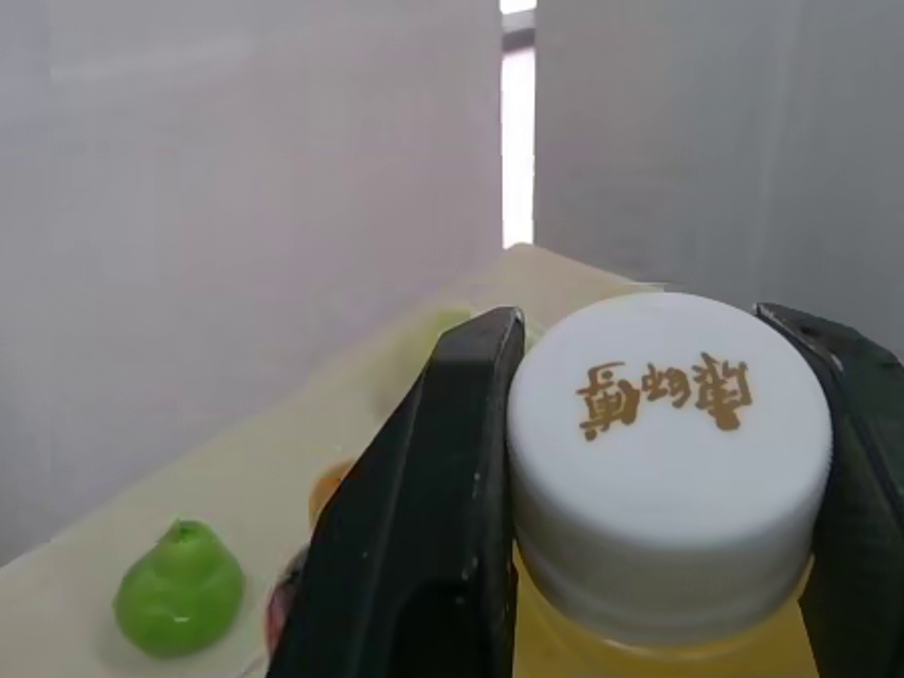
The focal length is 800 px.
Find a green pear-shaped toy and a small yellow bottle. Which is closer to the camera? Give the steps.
Green pear-shaped toy: pixel (178, 596), depth ≈ 47.1 cm
Small yellow bottle: pixel (672, 424), depth ≈ 7.3 cm
Depths: 7.3 < 47.1
Answer: small yellow bottle
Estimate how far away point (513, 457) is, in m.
0.073
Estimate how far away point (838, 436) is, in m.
0.072
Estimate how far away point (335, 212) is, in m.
0.879
